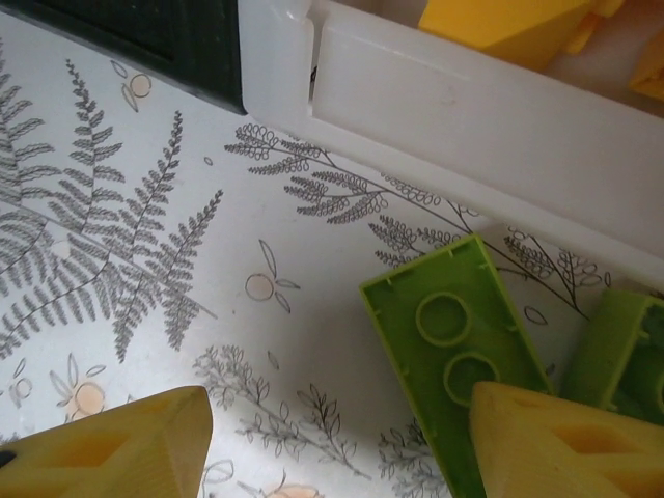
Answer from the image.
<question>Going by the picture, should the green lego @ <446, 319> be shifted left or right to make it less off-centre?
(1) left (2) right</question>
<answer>1</answer>
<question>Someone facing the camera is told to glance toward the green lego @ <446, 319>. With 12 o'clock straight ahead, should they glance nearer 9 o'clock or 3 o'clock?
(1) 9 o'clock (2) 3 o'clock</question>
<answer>1</answer>
